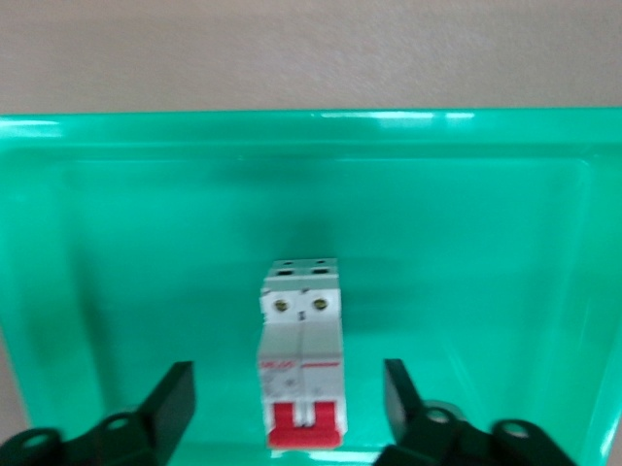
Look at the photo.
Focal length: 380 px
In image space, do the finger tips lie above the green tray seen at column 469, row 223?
No.
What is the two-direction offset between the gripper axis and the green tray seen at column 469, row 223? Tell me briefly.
About 9.4 centimetres right and 6.1 centimetres up.
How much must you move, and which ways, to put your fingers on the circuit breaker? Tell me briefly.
0.6 centimetres right, 1.2 centimetres up and 0.3 centimetres back.
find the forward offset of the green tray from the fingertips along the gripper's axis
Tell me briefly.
4.1 centimetres.
